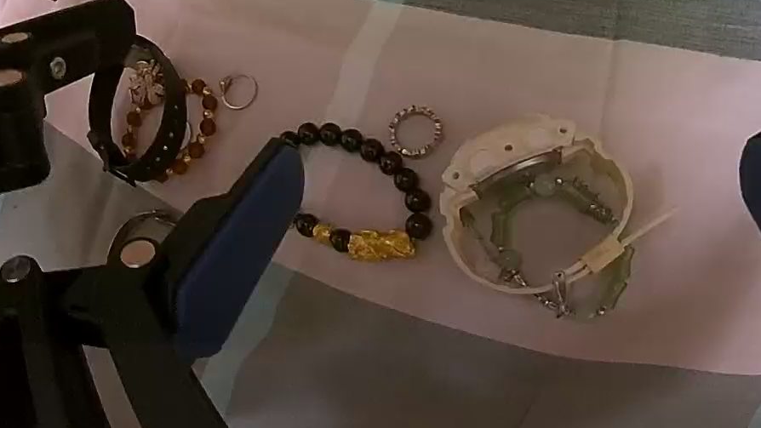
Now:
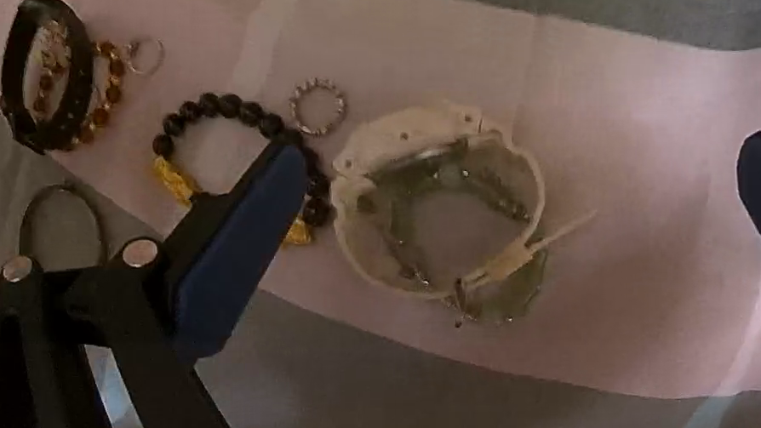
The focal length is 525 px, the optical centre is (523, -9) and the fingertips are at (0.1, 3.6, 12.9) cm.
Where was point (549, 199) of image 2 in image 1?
[635, 199]
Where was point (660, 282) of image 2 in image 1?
[735, 269]
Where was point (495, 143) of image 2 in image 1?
[586, 152]
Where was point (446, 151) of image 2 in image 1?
[543, 161]
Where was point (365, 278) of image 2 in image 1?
[474, 280]
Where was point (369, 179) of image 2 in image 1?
[474, 190]
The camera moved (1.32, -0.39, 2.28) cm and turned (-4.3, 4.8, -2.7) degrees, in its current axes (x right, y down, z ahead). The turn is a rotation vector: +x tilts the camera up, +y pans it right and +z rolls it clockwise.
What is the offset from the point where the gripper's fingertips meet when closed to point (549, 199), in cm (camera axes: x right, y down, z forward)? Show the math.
In image 1: (635, 199)
Lens distortion: too large to triangulate
Depth ≈ 16.7 cm
Right of the camera ≈ 0.9 cm
Down from the camera ≈ 7.0 cm
Offset = (right, down, depth) - fingertips = (0.9, 7.0, 16.7) - (0.1, 3.6, 12.9) = (0.8, 3.4, 3.8) cm
Between the fingers? no
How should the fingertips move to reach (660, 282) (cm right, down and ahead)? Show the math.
In image 1: (735, 269)
Lens distortion: too large to triangulate
Depth ≈ 15.1 cm
Right of the camera ≈ 4.6 cm
Down from the camera ≈ 9.7 cm
Offset = (right, down, depth) - fingertips = (4.6, 9.7, 15.1) - (0.1, 3.6, 12.9) = (4.5, 6.1, 2.2) cm
Between the fingers? no
